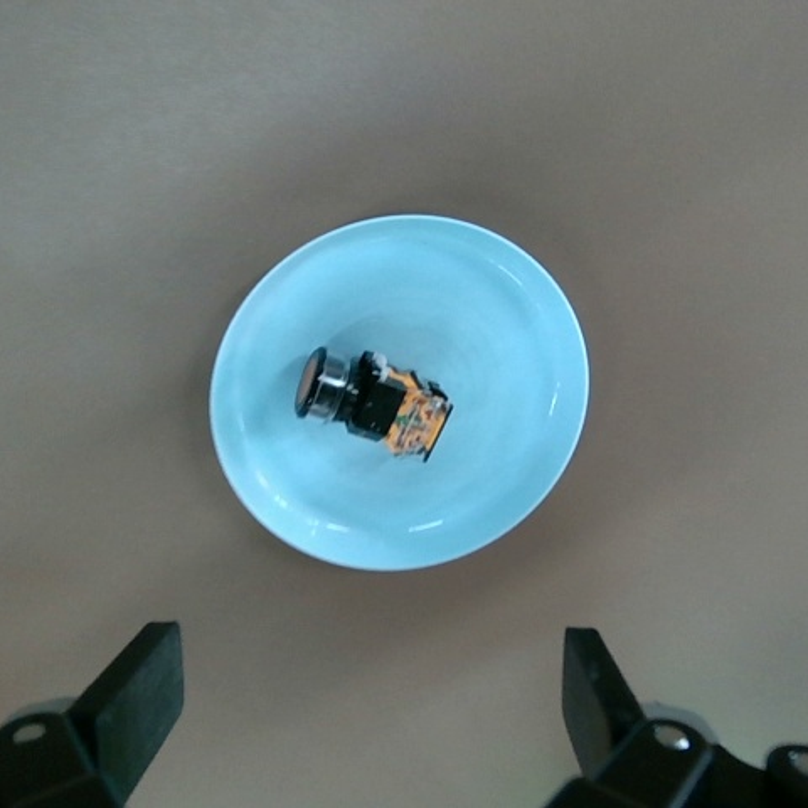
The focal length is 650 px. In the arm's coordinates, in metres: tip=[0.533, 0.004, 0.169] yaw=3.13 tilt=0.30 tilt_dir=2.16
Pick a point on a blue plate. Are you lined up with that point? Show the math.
Blue plate: at (401, 502)
Spot straight below the gripper: (338, 424)
Offset right in the picture ≈ 0.033 m
Offset up in the picture ≈ -0.062 m
Picture right, in the arm's axes = (cos(yaw), sin(yaw)) = (cos(3.13), sin(3.13)) = (-1.000, 0.012)
Picture up, in the arm's axes = (-sin(yaw), cos(yaw)) = (-0.012, -1.000)
Move = offset right * picture right + offset up * picture up = 0.033 * (-1.000, 0.012) + (-0.062) * (-0.012, -1.000) = (-0.032, 0.062) m
Goal = tip + move = (0.533, 0.004) + (-0.032, 0.062) = (0.501, 0.066) m
Length of the move = sqrt((-0.032)^2 + 0.062^2) = 0.070 m
Lined up (within 0.02 m)? 0.070 >= 0.02, so no
